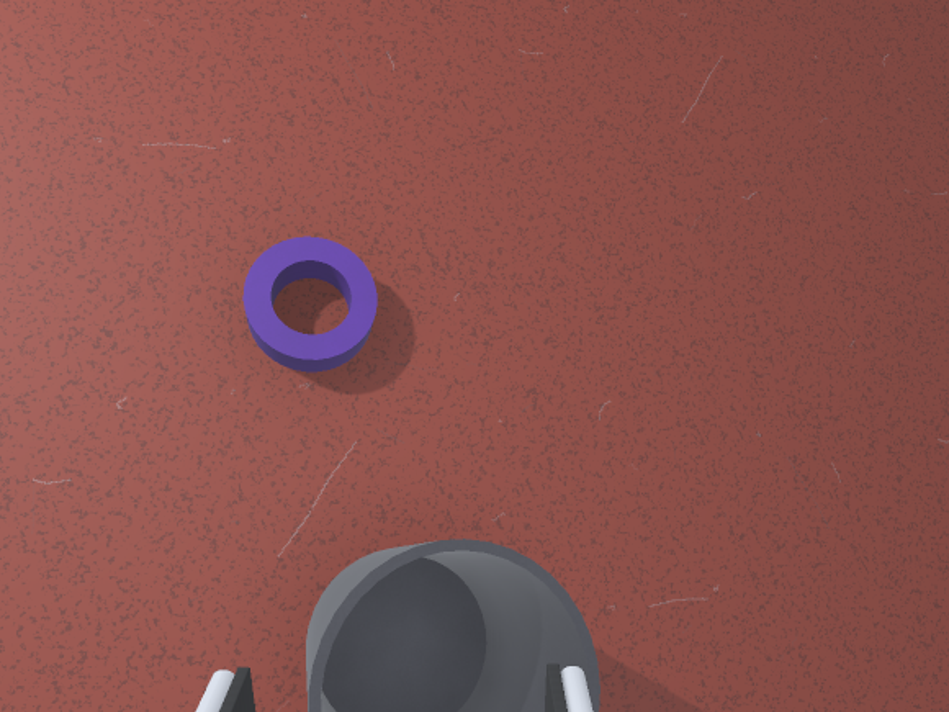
Operator: Which sits nearest the claw tips: the roll of tape near <319, 267> or the mug near <437, 668>?
Robot: The mug.
Operator: Which sits nearest the claw tips: the spot at pixel <377, 31> or the spot at pixel <205, 468>?
Robot: The spot at pixel <205, 468>.
Operator: fingertips to the spot at pixel <326, 213>, full move in tool frame pls
Robot: Left: 5.1 centimeters / up: 5.4 centimeters / forward: 23.6 centimeters.
